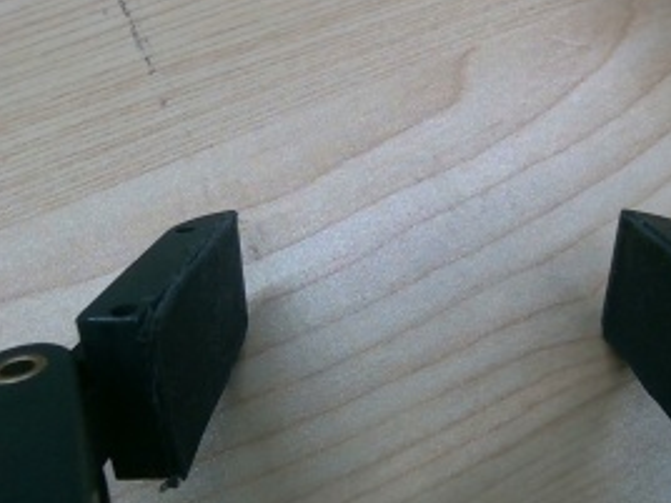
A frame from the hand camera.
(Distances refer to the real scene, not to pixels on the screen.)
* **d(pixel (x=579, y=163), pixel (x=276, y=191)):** 0.07 m.
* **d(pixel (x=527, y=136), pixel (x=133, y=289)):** 0.09 m.
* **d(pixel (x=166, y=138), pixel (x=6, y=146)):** 0.04 m.
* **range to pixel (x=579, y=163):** 0.12 m.
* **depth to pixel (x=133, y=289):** 0.07 m.
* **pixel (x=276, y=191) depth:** 0.12 m.
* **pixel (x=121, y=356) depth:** 0.07 m.
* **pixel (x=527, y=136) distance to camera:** 0.12 m.
